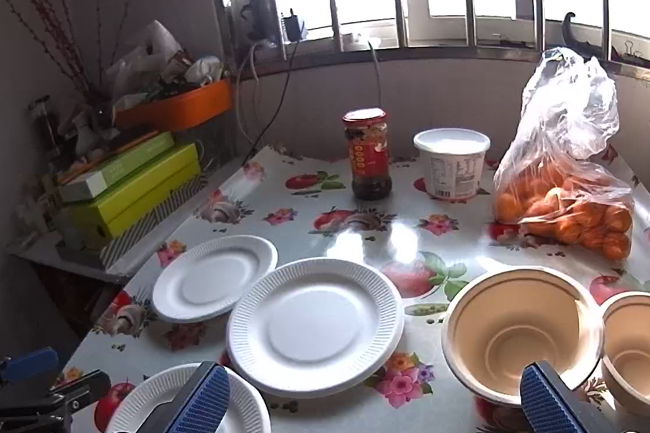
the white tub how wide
About 9.5 cm, judging by the image.
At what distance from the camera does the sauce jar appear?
52.0 cm from the camera.
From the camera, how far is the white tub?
Roughly 49.5 cm.
